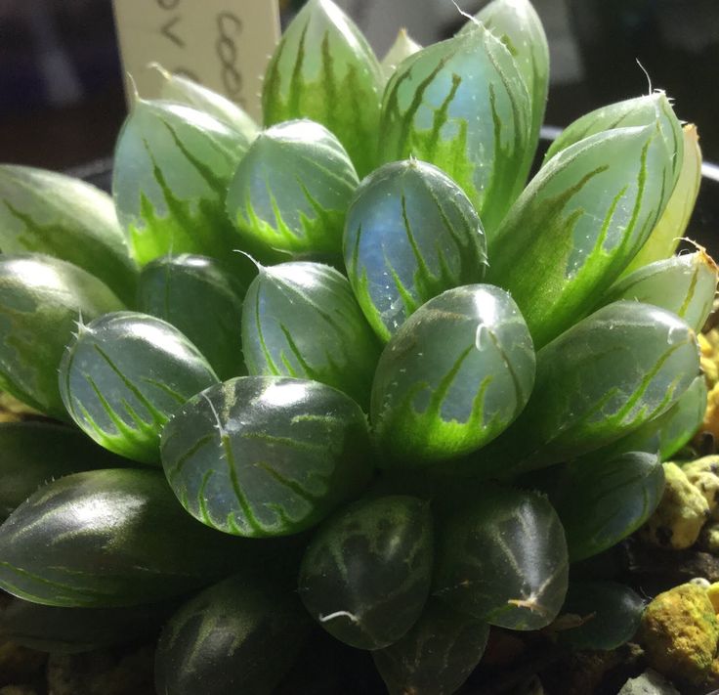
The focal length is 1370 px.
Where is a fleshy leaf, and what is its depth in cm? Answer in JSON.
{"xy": [598, 387], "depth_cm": 10.0}
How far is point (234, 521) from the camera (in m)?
0.096
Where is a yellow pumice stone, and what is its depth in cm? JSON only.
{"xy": [677, 512], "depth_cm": 11.7}
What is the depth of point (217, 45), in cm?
15.7
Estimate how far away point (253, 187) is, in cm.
11.1
